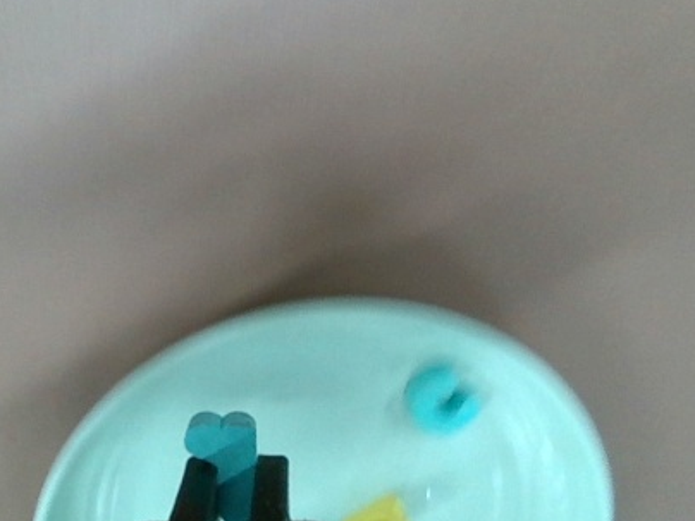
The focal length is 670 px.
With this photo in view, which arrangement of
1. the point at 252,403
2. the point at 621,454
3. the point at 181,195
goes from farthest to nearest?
the point at 621,454 > the point at 252,403 > the point at 181,195

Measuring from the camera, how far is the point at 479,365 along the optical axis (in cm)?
22.4

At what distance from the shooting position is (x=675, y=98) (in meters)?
0.223

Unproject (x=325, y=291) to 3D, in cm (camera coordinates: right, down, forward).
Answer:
(-0.8, 1.0, 22.2)

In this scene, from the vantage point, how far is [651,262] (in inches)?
9.52

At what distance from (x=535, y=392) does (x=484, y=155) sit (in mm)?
79

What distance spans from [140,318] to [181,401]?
1.23 inches

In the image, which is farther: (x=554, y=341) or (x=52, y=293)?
(x=554, y=341)

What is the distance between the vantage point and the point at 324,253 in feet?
0.714

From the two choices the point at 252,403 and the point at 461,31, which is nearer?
the point at 461,31

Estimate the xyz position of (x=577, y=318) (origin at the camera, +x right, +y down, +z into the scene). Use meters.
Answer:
(0.080, 0.020, 0.244)

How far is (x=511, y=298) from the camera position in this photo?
0.774ft

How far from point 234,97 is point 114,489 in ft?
0.456

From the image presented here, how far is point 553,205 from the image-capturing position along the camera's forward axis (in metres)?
0.228

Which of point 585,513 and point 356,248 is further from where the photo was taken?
point 585,513

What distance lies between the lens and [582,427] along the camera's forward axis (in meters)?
0.226

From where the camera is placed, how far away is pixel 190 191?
0.202 m

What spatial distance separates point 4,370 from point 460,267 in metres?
0.155

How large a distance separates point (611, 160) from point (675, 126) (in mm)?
23

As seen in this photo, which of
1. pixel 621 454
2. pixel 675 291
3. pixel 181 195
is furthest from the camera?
pixel 621 454

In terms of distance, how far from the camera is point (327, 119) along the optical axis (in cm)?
20.4

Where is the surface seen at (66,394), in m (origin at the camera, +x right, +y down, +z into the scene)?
(-0.094, 0.045, 0.216)

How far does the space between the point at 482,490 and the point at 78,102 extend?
0.640 feet
